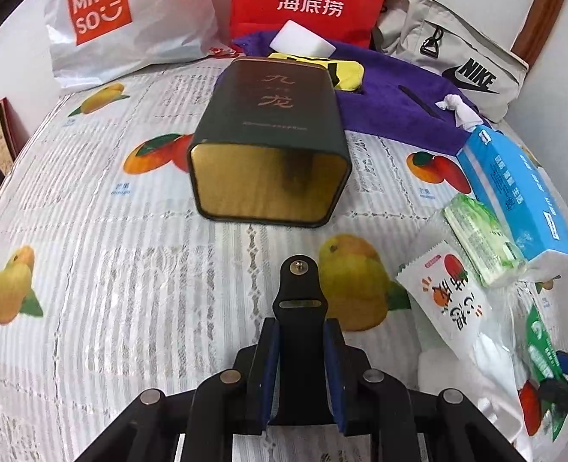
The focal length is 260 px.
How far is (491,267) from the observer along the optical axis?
5.41 inches

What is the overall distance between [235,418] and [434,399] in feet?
0.205

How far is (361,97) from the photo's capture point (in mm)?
211

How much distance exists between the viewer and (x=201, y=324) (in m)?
0.125

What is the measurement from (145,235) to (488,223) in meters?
0.242

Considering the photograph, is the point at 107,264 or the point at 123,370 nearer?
the point at 123,370

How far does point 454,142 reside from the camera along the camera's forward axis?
23.6cm

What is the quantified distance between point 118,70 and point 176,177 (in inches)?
9.74

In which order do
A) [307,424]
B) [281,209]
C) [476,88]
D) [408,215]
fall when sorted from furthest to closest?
[476,88]
[408,215]
[281,209]
[307,424]

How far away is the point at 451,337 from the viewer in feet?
0.371

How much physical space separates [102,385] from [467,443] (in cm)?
15.8

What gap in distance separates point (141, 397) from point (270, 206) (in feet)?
0.384

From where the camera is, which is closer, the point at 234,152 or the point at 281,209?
the point at 234,152

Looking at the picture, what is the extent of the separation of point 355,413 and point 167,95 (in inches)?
12.40

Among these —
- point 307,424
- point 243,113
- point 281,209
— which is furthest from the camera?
point 281,209

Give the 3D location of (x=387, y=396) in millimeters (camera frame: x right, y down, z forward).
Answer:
(30, 48, 62)

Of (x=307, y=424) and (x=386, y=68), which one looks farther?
(x=386, y=68)

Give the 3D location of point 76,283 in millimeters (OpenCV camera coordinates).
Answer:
(-132, 28, 126)

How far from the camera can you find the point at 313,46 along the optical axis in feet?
0.876

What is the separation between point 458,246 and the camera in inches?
6.41

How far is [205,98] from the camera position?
0.244m

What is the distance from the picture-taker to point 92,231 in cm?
14.7

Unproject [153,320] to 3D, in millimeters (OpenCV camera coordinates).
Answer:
(-71, 46, 123)
